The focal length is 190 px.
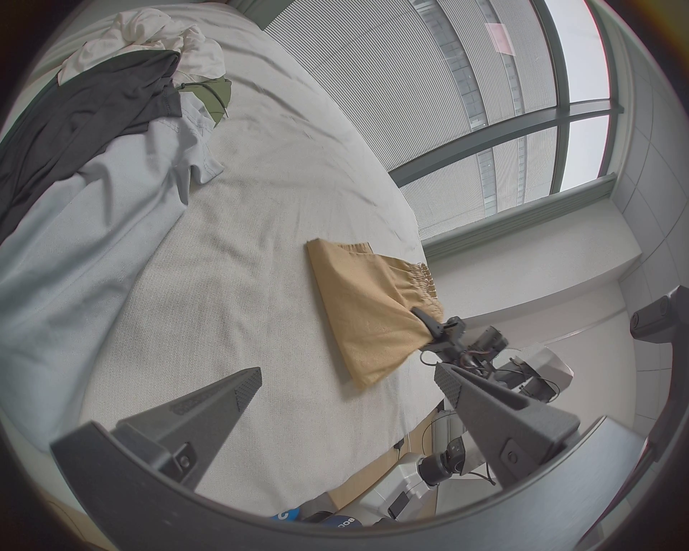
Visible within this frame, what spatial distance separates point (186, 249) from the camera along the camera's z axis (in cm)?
15.9

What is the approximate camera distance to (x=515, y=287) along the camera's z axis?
1457 mm

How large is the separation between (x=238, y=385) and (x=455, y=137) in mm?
1696

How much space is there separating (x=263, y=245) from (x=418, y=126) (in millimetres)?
1400

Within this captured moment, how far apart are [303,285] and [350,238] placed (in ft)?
0.674

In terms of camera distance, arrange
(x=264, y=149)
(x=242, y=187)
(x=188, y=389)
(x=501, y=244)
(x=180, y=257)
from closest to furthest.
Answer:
1. (x=188, y=389)
2. (x=180, y=257)
3. (x=242, y=187)
4. (x=264, y=149)
5. (x=501, y=244)

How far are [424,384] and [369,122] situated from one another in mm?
1479

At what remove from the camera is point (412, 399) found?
0.495 meters

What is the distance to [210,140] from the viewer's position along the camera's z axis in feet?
0.647

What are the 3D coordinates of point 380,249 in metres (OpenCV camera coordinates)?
(0.116, -0.085, 0.585)

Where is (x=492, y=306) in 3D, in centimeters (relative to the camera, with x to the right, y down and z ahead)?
(152.1, 31.0, 157.6)

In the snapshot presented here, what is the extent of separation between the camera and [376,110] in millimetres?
925

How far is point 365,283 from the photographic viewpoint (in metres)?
0.331

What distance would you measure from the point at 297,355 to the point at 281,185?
281 millimetres

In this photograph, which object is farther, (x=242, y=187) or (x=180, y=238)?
(x=242, y=187)

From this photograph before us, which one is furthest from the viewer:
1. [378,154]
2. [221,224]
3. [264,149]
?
[378,154]

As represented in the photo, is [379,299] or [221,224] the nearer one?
[221,224]

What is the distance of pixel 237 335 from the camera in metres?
0.181

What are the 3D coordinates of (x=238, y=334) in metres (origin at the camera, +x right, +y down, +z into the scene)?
(-0.116, 0.065, 0.182)

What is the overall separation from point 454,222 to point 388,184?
107.4 centimetres

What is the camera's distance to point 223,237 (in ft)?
0.652

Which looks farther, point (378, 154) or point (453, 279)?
point (453, 279)

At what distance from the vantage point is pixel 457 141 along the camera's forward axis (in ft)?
3.468
